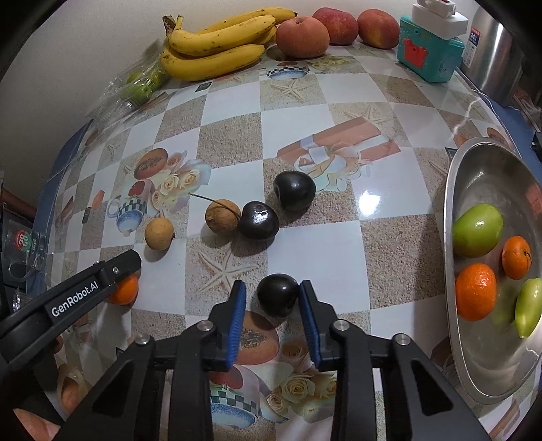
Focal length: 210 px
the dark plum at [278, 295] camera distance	114 mm
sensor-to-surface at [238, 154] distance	172 mm
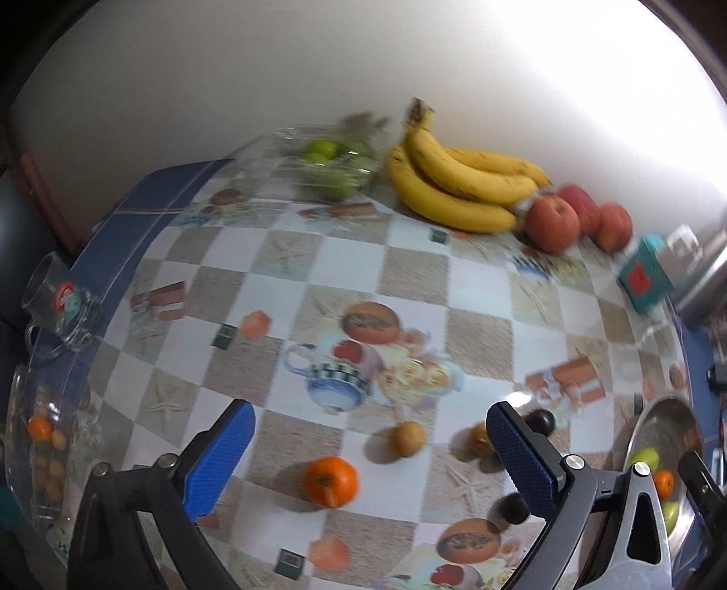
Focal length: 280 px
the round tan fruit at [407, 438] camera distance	173 mm
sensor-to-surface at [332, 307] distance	247 mm
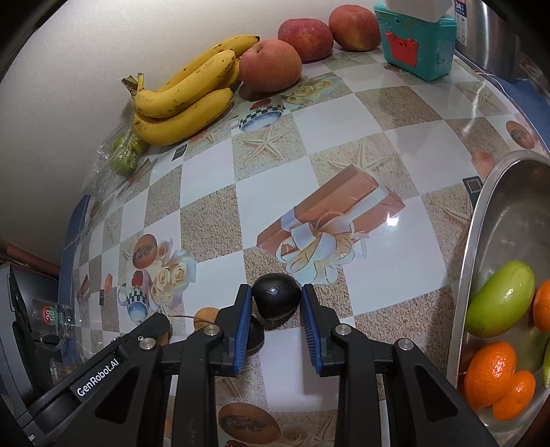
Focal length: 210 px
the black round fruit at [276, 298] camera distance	115 mm
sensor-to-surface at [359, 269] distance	120 mm
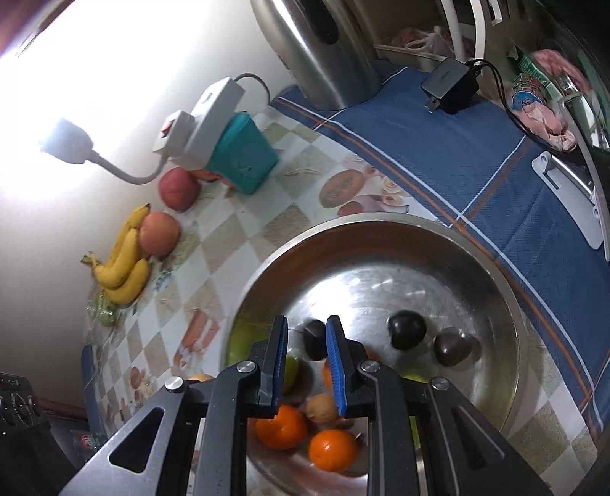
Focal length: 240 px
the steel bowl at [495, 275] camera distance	110 mm
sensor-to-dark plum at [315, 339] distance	117 mm
